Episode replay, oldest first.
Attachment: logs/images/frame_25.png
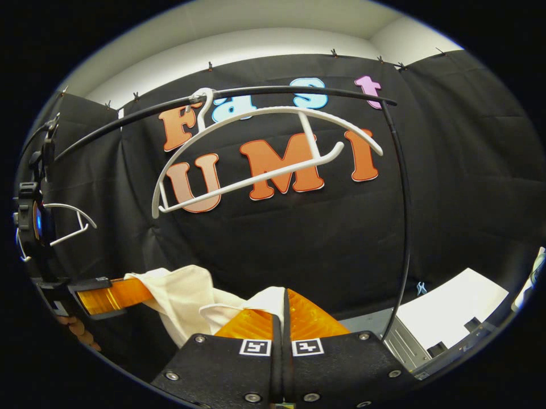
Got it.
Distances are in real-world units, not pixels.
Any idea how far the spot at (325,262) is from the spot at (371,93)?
119.5 cm
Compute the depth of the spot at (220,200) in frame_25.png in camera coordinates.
91.1 cm
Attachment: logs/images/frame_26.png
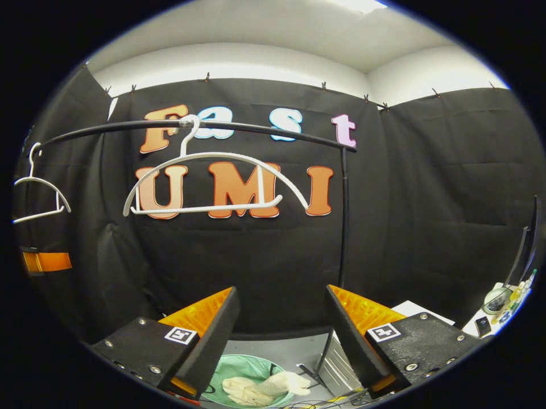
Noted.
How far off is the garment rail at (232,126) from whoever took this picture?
34.8 cm
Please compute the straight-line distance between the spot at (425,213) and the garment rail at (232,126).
121.7 cm
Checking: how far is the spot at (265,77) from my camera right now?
103.4 cm
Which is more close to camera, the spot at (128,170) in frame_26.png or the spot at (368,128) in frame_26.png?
the spot at (128,170) in frame_26.png
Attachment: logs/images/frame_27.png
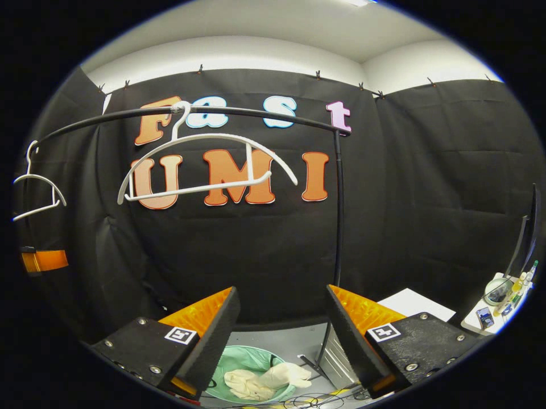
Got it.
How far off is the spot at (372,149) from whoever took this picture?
111.3 cm
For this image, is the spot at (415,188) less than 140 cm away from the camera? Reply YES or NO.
YES
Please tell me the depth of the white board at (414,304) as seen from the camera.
57.0 cm
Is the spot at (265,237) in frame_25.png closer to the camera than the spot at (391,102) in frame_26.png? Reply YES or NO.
YES
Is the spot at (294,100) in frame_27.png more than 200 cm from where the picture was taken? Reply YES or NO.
NO
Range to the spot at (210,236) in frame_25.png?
92.8 cm
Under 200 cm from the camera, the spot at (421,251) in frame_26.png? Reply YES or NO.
YES
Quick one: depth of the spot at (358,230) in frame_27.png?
112.2 cm
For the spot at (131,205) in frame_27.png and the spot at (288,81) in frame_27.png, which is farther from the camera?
the spot at (288,81) in frame_27.png
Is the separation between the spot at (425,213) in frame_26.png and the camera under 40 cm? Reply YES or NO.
NO
